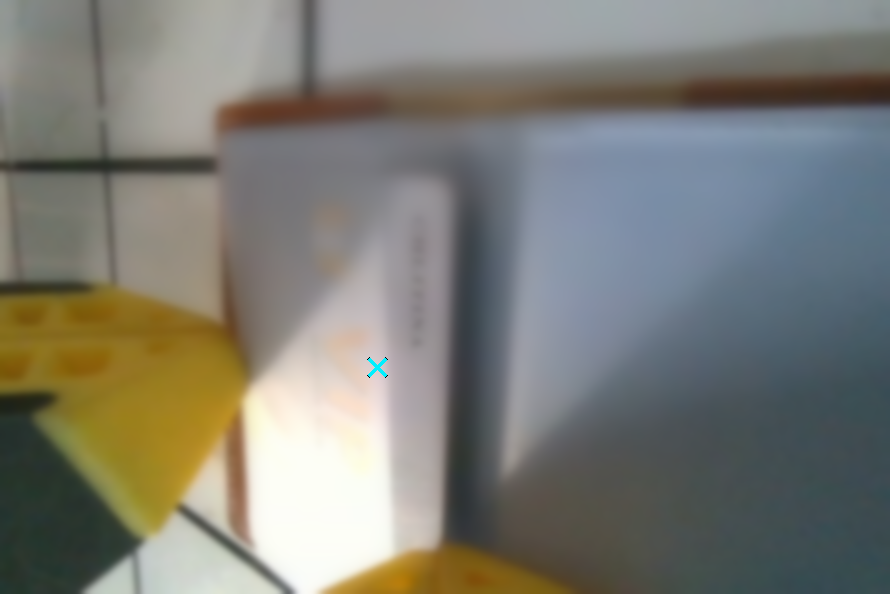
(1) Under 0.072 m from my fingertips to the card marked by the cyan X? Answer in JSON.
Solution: {"estimate": true}
